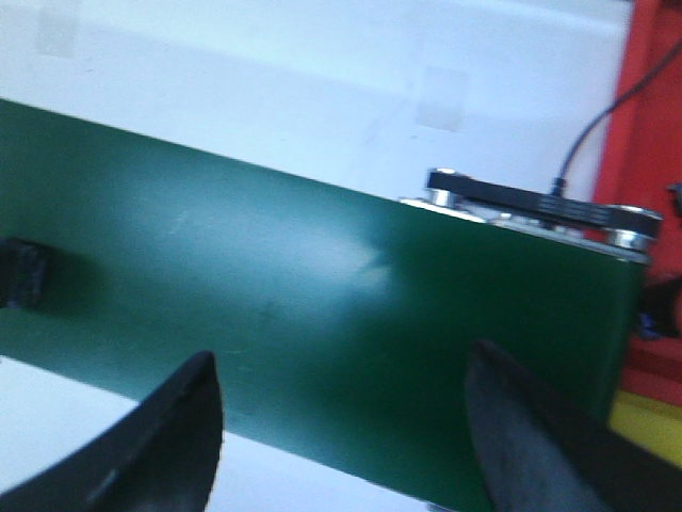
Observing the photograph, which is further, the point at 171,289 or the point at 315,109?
the point at 315,109

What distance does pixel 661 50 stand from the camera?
1.092 ft

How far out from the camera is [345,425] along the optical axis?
28.0cm

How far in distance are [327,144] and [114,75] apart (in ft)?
0.528

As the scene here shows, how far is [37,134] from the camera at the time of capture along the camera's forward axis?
0.994ft

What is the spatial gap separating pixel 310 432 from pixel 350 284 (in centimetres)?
8.2

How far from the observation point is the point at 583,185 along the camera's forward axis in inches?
13.19

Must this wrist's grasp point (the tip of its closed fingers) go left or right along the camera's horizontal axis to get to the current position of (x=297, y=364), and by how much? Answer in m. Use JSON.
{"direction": "left", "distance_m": 0.024}

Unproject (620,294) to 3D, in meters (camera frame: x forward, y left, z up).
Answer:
(0.266, -0.142, -0.026)

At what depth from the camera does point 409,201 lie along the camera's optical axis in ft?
0.927

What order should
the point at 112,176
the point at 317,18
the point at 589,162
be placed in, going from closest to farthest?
the point at 112,176
the point at 589,162
the point at 317,18

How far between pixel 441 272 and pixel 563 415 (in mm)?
195

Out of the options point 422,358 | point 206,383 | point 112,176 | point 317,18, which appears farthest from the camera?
point 317,18

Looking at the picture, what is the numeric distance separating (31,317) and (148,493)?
26.9 cm

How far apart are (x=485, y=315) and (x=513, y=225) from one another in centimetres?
4.9

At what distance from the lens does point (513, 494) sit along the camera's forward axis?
9.2 cm

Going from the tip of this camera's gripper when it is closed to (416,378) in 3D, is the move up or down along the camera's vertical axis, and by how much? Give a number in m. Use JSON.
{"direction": "down", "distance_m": 0.039}

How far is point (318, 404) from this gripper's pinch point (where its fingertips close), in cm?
17.4

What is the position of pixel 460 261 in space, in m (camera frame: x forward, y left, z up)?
(0.275, -0.065, -0.009)

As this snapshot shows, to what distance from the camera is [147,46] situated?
373 millimetres

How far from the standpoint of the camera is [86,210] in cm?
29.9

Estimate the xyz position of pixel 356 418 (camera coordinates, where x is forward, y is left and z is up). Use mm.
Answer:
(279, -10, -93)

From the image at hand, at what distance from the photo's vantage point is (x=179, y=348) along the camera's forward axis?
29.1cm

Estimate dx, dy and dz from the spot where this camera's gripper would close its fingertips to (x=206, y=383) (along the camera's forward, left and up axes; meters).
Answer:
(-0.014, 0.028, 0.005)

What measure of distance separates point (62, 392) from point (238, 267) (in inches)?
7.43

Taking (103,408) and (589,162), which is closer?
(589,162)

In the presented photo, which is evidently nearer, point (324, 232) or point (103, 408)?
point (324, 232)
